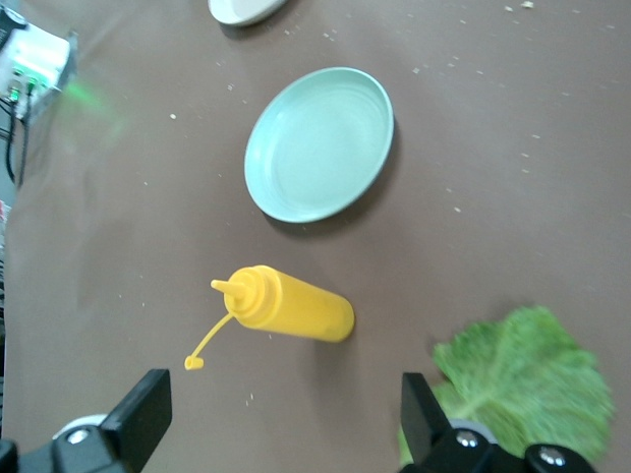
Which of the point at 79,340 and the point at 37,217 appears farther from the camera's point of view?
the point at 37,217

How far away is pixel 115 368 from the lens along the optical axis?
1.845ft

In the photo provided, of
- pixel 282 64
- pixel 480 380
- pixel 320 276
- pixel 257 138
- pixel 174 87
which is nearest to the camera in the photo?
pixel 480 380

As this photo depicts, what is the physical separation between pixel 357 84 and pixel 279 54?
0.179 metres

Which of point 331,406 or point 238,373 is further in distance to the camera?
point 238,373

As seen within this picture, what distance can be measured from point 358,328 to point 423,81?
0.279 meters

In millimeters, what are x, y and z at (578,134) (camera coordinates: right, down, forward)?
(230, -89, 341)

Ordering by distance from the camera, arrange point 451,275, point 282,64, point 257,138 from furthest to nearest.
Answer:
point 282,64
point 257,138
point 451,275

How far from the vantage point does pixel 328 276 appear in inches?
16.82

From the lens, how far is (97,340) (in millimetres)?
601

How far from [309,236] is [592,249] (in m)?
0.270

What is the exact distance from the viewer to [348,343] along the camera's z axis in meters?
0.393

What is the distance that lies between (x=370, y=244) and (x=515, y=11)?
0.935 feet

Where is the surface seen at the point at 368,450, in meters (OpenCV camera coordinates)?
(0.048, 0.193, 0.353)

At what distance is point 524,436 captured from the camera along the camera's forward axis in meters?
0.286

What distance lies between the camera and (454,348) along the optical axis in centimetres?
33.6

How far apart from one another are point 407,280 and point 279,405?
18.8 centimetres

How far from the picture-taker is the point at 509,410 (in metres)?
0.291

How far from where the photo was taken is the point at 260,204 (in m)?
0.472

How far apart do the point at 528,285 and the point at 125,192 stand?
24.67 inches

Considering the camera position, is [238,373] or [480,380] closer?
[480,380]

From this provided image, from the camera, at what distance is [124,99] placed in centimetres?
77.9

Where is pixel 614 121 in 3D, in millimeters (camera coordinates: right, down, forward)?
(253, -97, 330)
